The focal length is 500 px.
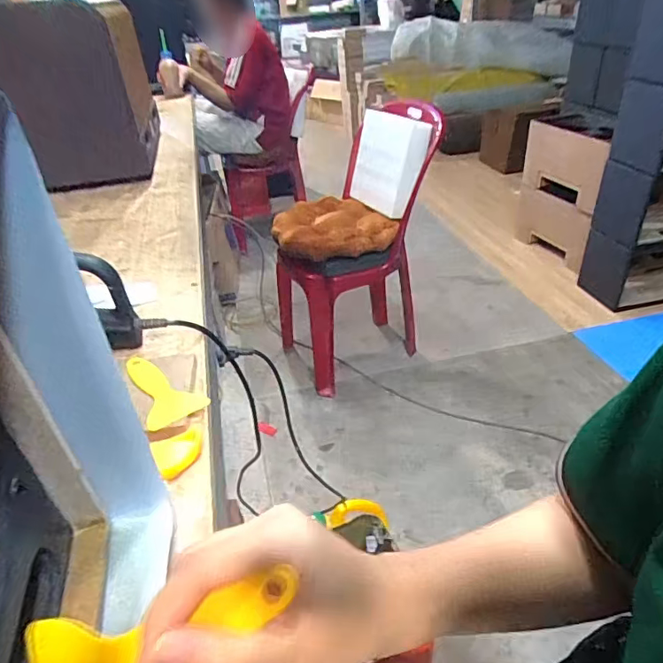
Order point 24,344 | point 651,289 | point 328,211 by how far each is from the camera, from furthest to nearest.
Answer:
point 651,289 → point 328,211 → point 24,344

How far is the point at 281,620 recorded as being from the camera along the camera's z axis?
0.647 ft

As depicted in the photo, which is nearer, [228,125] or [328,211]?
[328,211]

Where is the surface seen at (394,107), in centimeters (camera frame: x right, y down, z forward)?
(20.1, -70.2, 163.6)

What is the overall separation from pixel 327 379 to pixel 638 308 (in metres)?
1.351

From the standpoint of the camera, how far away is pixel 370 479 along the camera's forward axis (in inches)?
56.68

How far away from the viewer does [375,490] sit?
1.397 m

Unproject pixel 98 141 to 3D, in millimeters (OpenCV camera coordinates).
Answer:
(-508, -414, 1157)

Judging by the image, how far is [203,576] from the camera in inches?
7.78

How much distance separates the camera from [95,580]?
0.937 ft

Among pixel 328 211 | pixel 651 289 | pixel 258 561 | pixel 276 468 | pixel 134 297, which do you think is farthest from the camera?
pixel 651 289

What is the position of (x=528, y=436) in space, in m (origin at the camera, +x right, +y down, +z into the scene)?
(0.606, 0.325, 1.508)

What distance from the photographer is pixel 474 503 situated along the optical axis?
4.386ft

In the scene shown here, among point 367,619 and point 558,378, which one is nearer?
point 367,619

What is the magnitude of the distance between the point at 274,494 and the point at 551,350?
1.158 m

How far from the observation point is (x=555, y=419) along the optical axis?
1.574 metres

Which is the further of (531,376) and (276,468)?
(531,376)

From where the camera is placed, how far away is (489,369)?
1.803 metres

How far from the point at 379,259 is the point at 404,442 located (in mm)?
572

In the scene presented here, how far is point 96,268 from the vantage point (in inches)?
20.35

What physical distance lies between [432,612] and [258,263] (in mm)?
2444

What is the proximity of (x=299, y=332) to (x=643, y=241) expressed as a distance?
58.18 inches

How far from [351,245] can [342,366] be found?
563 mm
